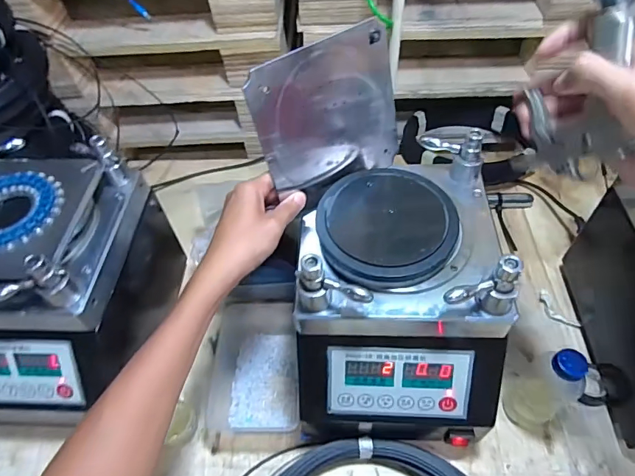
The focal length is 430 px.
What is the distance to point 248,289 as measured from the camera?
0.673 m

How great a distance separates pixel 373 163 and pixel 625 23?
0.296 m

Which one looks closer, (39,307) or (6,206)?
(39,307)

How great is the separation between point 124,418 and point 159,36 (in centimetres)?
76.5

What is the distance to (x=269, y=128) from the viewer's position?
43.1 cm

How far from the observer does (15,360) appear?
0.489 metres

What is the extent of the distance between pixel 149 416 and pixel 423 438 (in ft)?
1.120

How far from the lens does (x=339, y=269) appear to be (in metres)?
0.437

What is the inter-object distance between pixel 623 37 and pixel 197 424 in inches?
24.37

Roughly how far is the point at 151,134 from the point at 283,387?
766mm

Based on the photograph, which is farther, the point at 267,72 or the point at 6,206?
the point at 6,206

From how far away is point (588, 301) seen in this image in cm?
64.4

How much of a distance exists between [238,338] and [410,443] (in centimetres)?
28.4

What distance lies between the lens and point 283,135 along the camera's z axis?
44.2cm

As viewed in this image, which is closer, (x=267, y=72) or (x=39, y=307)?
(x=267, y=72)

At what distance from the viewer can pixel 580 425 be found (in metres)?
0.558

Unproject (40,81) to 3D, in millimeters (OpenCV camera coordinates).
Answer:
(-483, -273, 746)

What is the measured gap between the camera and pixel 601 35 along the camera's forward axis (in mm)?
283

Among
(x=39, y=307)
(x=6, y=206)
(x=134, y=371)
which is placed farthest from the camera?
(x=6, y=206)

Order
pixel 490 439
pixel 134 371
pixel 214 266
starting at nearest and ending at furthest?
pixel 134 371 < pixel 214 266 < pixel 490 439

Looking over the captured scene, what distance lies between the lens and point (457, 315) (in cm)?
41.8

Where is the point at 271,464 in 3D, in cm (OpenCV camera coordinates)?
(-6.0, 29.4, 55.5)

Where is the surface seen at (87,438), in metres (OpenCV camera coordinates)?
(-0.167, 0.145, 0.310)
